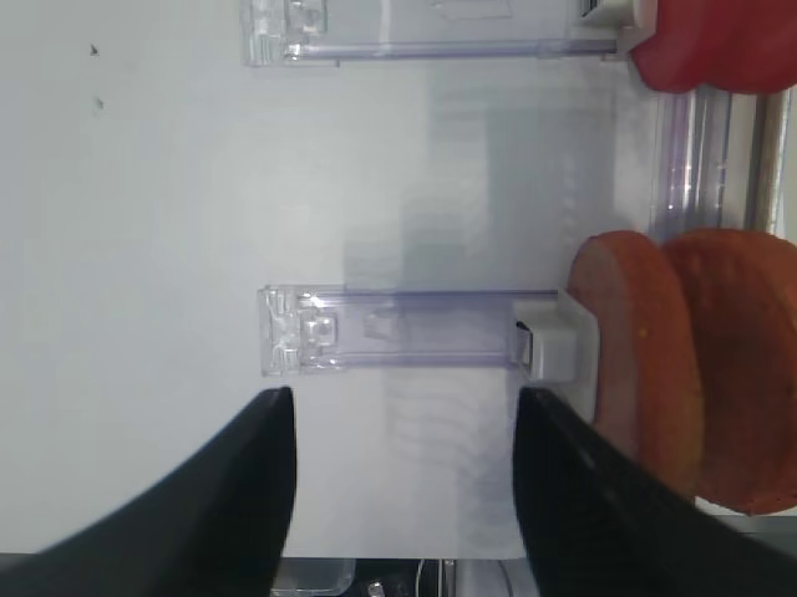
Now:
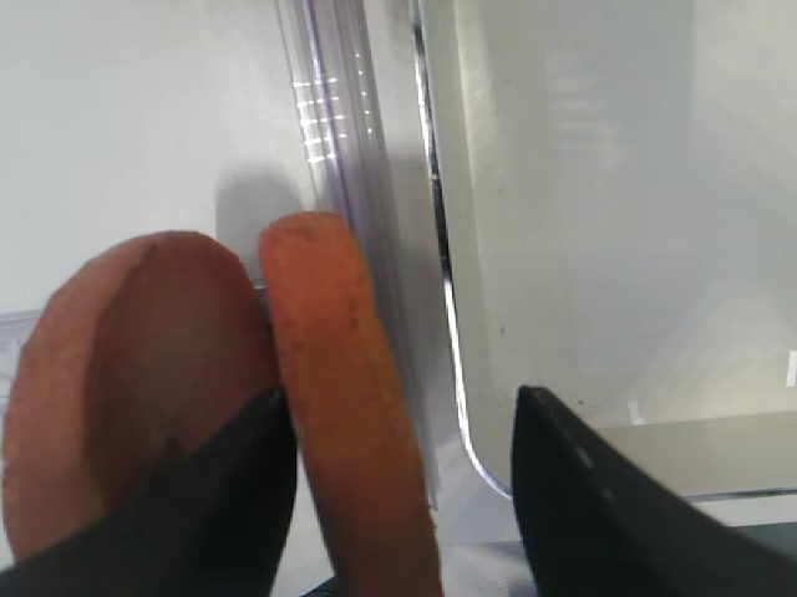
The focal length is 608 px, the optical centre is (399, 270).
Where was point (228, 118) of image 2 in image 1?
[604, 172]
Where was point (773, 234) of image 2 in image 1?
out of view
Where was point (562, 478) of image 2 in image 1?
on the gripper
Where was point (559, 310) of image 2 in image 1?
out of view
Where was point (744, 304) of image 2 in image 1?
out of view
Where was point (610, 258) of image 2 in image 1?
out of view
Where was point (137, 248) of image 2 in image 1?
[636, 235]
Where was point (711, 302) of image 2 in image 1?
out of view
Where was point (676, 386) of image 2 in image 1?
out of view
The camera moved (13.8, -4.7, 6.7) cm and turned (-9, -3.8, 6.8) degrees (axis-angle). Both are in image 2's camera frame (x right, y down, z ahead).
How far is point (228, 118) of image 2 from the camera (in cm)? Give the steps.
Same point in image 1: (604, 172)
Lens distortion: small
Corrected for the turn = (604, 172) rotated by (9, 3.8, -6.8) degrees = (640, 39)
Parallax in x = 640 − 228 = 412 px
Pixels from centre = 640 − 399 = 241 px
Depth = (focal length × move right − pixels from centre × move ahead) / parallax = (608 × 13.8 − 241 × 6.7) / 412 = (8390.4 − 1614.7) / 412 = 6775.7 / 412 = 16.4 cm
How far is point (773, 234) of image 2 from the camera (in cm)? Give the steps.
Same point in image 1: out of view, so can't triangulate
Depth by eye ≈ 16.8 cm
